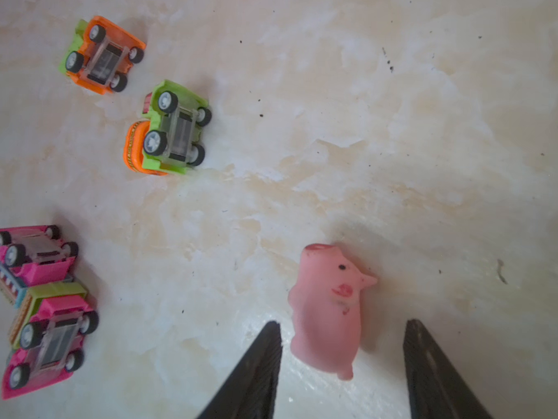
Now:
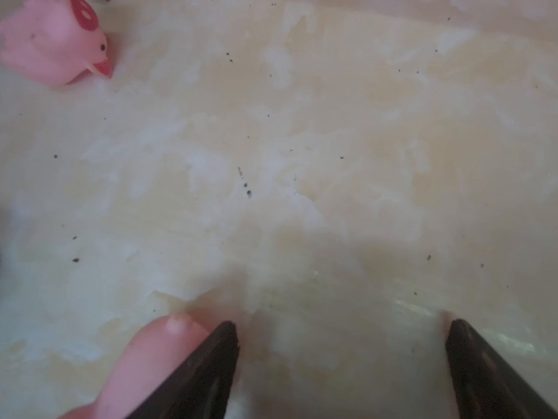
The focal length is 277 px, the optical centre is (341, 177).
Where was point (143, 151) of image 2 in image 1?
[304, 36]
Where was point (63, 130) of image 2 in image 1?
[244, 22]
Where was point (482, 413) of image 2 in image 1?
on the gripper
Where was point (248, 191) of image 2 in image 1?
[391, 67]
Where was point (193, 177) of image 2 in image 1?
[344, 56]
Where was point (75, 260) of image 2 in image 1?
[261, 115]
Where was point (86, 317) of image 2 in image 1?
[271, 153]
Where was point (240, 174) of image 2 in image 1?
[384, 53]
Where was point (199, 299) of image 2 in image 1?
[350, 147]
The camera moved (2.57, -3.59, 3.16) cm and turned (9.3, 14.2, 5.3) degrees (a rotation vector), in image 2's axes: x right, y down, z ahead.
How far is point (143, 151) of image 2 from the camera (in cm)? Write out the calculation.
Same point in image 1: (304, 36)
Lens distortion: small, but non-square pixels can throw off triangulation
Estimated depth ≈ 13.1 cm
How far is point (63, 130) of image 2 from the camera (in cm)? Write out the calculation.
Same point in image 1: (244, 22)
Lens distortion: small, but non-square pixels can throw off triangulation
Estimated depth ≈ 13.8 cm
